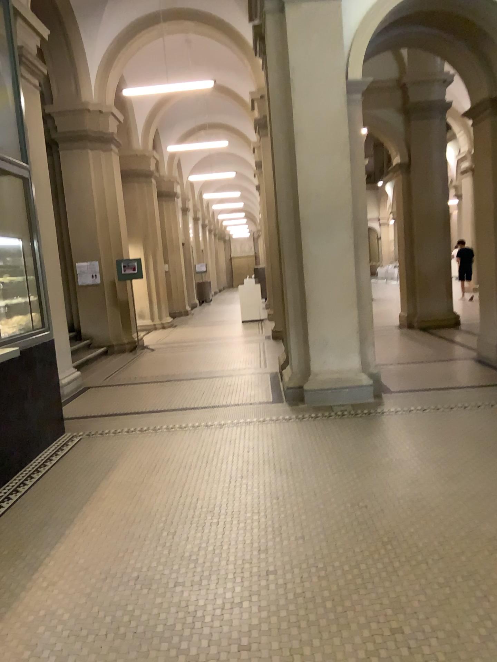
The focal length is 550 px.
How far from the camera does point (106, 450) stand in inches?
180

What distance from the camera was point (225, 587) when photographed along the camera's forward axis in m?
2.50

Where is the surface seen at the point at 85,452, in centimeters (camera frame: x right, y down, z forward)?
(-136, 102, 455)

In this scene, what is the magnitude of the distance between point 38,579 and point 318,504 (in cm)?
156

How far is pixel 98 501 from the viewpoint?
356cm

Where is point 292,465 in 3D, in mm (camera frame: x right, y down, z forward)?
(308, 979, 3941)

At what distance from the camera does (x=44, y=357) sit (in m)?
4.85

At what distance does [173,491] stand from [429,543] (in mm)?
1674

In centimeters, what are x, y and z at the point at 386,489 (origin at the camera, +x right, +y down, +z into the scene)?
(84, 99, 340)

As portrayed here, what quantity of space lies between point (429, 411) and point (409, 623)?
9.94ft

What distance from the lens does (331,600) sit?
91.9 inches

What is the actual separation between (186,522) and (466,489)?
5.48ft

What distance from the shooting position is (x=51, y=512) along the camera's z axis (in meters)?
3.46

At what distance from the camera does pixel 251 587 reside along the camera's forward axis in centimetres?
248

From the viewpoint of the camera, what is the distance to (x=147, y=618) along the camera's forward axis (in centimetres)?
232

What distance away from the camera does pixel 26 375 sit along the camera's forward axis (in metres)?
4.61
